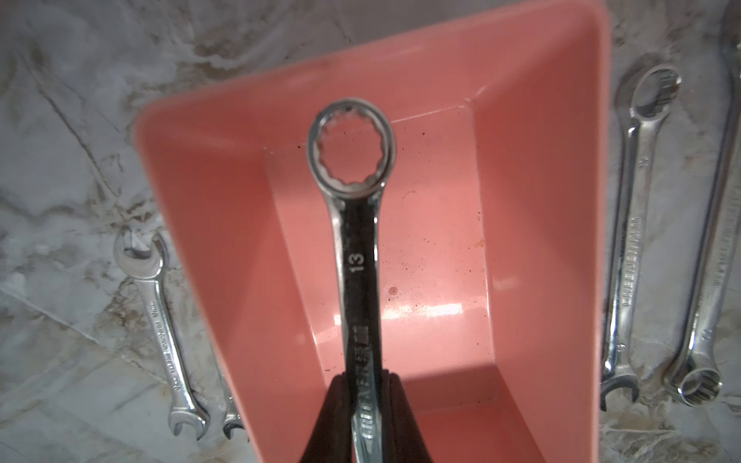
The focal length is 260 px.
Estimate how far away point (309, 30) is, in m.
0.14
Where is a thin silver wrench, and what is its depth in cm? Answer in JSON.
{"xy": [142, 264], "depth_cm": 18.5}
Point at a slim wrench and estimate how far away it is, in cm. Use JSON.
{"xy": [642, 118], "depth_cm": 15.2}
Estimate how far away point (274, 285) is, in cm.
15.1
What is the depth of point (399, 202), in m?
0.17
